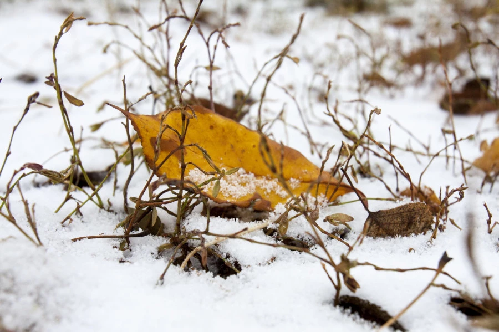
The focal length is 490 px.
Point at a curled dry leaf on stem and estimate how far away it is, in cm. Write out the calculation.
Pixel: (228, 154)
Edge pixels: (115, 107), (351, 190)
Size in pixels = sqrt((351 - 115)^2 + (190 - 107)^2) = 250 px
Actual size: about 8.5 cm
Distance from the camera = focal length * actual size / size in pixels = 490 * 8.5 / 250 = 16.7 cm
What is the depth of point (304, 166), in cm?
17.2
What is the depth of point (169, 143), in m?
0.158
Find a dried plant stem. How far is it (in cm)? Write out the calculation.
Pixel: (62, 106)
Edge pixels: (60, 26), (100, 207)
Size in pixels = sqrt((100 - 60)^2 + (207 - 26)^2) = 185 px
Actual size: about 5.9 cm
Distance from the camera = focal length * actual size / size in pixels = 490 * 5.9 / 185 = 15.6 cm
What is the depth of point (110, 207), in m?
0.173
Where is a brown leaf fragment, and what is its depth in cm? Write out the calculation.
Pixel: (399, 221)
Edge pixels: (363, 226), (432, 215)
Size in pixels = sqrt((432 - 363)^2 + (226 - 215)^2) = 70 px
Actual size: about 2.2 cm
Distance from the camera = focal length * actual size / size in pixels = 490 * 2.2 / 70 = 15.4 cm
